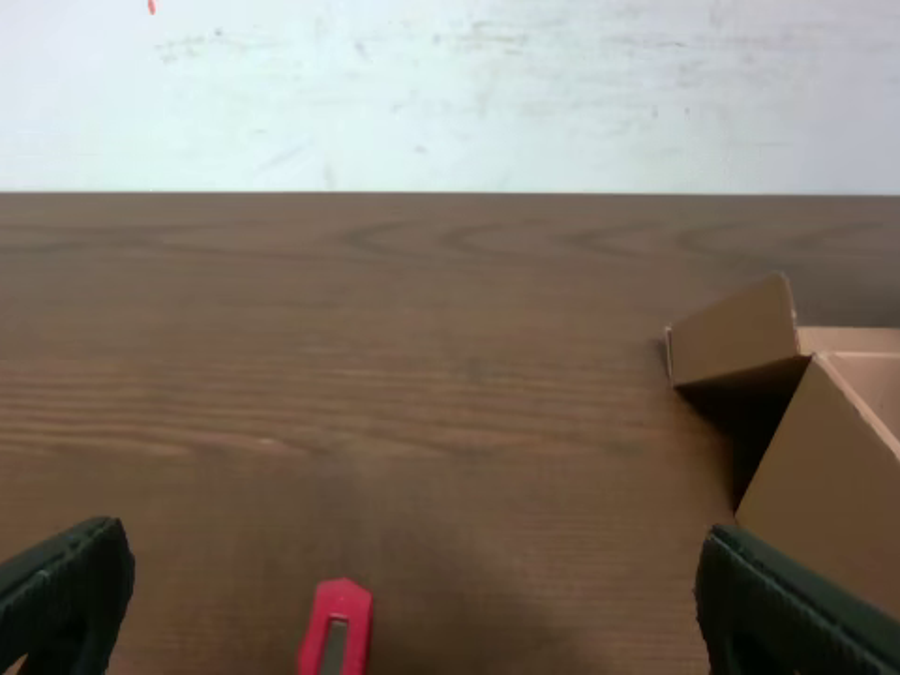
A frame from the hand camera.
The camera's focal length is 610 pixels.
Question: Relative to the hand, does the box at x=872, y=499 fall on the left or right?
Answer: My answer: right.

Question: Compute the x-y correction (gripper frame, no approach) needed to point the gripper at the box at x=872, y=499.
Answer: Move 15.8 cm to the right and 6.7 cm down.

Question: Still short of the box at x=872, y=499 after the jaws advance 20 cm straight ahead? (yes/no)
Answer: no

